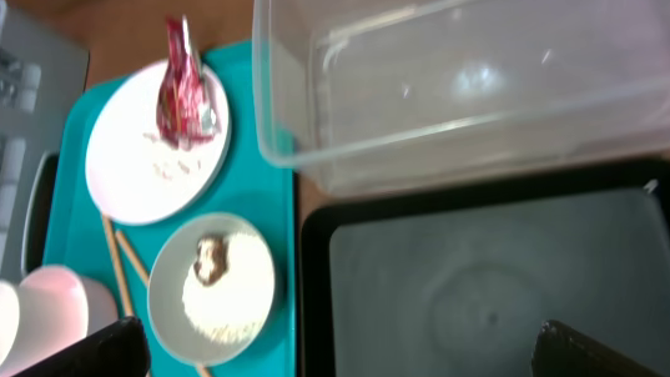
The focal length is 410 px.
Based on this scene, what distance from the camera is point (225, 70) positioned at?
0.451 meters

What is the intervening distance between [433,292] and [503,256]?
59 mm

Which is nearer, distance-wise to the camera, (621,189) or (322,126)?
(621,189)

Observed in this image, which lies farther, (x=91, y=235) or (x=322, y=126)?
(x=91, y=235)

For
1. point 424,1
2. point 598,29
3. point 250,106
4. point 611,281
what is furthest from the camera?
point 250,106

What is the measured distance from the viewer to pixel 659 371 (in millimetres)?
253

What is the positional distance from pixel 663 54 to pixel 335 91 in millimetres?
266

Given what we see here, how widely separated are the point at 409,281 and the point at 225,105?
252 millimetres

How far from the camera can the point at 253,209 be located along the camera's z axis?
389 millimetres

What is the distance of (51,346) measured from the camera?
35.1cm

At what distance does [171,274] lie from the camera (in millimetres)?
360

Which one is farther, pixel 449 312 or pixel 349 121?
pixel 349 121

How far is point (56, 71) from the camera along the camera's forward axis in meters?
0.497

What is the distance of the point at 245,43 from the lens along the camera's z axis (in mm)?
433

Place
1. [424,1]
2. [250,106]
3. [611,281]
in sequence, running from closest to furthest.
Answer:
[611,281]
[424,1]
[250,106]

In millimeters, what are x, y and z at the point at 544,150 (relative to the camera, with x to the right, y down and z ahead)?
(161, -29, 308)

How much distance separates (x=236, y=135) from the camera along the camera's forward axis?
0.422 metres

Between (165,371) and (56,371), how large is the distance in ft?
1.150

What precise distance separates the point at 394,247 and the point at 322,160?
10.9 cm

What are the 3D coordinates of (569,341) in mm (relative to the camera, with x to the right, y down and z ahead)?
(48, 31, 81)

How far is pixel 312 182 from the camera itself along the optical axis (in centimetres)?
37.8

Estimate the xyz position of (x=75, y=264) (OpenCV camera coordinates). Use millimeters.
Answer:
(-285, 83, 444)

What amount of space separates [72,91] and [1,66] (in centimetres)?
7.7
